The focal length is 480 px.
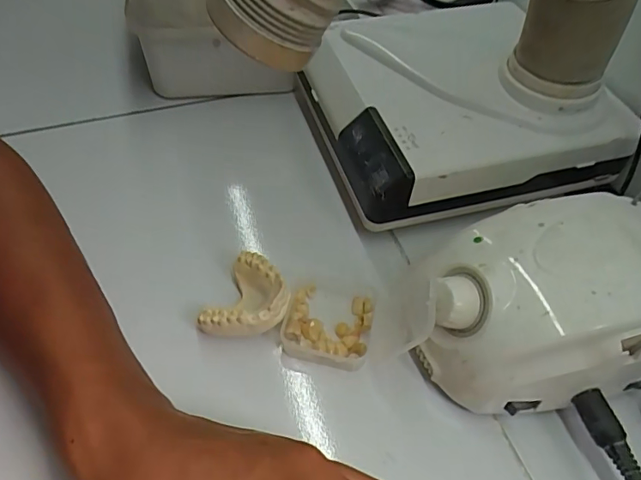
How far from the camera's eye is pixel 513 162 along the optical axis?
329 mm

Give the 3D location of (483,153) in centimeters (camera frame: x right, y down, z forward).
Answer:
(10.8, -5.7, 32.3)

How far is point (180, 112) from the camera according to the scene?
17.64 inches

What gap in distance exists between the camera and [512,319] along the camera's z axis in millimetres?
251

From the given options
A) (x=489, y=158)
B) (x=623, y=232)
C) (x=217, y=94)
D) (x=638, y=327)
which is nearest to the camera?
(x=638, y=327)

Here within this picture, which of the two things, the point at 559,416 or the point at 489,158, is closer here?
the point at 559,416

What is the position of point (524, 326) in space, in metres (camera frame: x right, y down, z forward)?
(0.103, 0.044, 0.249)

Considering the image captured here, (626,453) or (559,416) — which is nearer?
(626,453)

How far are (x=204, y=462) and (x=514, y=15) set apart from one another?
16.54 inches

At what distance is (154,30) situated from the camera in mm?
388

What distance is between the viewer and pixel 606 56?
0.32m

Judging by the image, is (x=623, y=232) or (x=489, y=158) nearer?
(x=623, y=232)

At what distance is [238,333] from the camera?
0.30m

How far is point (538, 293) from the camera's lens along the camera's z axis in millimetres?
249

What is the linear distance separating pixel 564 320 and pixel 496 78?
0.20 meters

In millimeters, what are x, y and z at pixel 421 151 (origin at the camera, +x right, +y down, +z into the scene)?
(68, -60, 326)

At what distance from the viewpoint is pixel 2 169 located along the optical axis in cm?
28.6

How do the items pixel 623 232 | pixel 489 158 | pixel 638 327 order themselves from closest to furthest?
pixel 638 327
pixel 623 232
pixel 489 158

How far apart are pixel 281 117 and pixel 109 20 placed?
0.988 ft

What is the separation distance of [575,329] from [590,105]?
0.18 metres

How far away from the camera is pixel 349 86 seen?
1.164ft

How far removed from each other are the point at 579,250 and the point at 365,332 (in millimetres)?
131

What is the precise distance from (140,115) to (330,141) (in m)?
0.19
